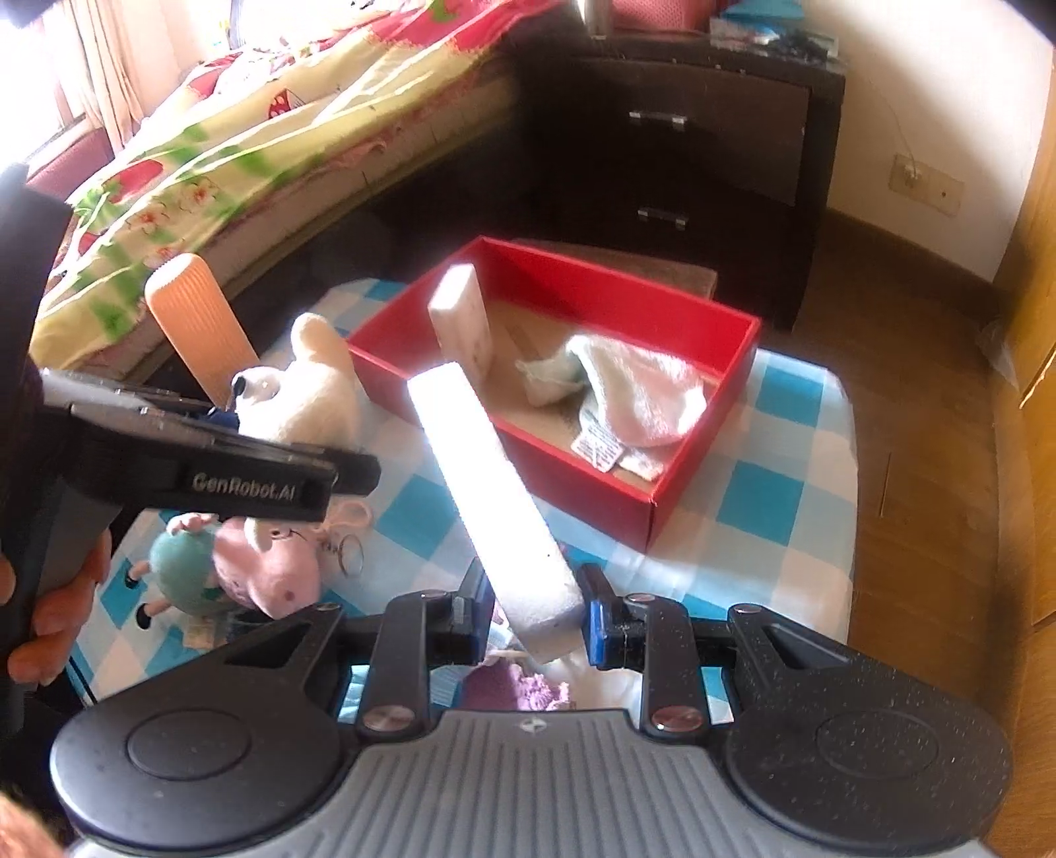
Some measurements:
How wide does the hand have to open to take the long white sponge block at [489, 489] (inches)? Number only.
0.7
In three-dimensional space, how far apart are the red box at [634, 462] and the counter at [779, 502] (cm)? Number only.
10.8
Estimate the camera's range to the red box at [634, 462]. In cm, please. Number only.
33.8
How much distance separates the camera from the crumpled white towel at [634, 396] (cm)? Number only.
32.3
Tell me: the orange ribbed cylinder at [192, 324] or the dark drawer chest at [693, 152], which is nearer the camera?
orange ribbed cylinder
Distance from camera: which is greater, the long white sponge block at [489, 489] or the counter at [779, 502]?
counter
